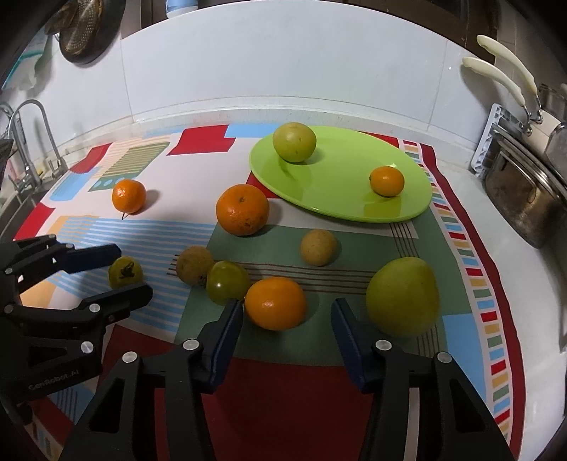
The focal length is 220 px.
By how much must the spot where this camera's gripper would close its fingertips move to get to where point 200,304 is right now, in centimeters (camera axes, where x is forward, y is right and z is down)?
(0.6, -5.9, 0.4)

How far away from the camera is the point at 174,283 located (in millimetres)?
145

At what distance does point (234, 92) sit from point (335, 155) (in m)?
0.209

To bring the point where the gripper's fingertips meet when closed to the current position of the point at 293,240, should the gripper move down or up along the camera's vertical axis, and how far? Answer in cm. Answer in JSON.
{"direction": "up", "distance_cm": 3.9}

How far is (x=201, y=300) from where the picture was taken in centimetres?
13.8

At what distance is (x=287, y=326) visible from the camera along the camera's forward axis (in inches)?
4.48

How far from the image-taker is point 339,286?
0.486 feet

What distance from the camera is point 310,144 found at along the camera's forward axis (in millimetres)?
223

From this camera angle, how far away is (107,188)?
0.760 feet

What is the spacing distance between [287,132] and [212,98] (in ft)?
0.667

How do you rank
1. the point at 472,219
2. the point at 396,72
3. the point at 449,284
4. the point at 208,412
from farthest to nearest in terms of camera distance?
the point at 396,72
the point at 472,219
the point at 449,284
the point at 208,412

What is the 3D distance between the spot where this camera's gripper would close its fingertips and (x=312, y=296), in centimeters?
2.1

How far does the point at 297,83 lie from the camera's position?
0.282 meters

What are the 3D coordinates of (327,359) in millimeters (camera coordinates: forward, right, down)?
(115, 24, 69)

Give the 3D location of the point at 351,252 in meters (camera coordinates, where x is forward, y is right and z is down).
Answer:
(0.169, 0.052, 0.007)

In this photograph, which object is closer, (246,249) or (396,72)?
(246,249)

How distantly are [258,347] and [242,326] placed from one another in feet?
0.055

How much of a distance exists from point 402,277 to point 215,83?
387mm

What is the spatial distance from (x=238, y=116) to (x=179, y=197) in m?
0.199

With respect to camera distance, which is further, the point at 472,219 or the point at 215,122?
the point at 215,122

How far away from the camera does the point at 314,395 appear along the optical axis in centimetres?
10.0

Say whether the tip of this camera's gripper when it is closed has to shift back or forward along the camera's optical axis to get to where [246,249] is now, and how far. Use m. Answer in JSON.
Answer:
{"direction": "forward", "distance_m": 0.039}

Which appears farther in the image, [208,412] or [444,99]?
[444,99]

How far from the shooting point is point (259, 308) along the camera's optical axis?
112 millimetres

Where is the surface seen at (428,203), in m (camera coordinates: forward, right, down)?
(0.187, 0.145, -0.042)

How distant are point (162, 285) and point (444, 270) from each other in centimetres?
23.5

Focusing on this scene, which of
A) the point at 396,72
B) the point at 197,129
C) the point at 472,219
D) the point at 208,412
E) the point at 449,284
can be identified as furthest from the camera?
the point at 197,129
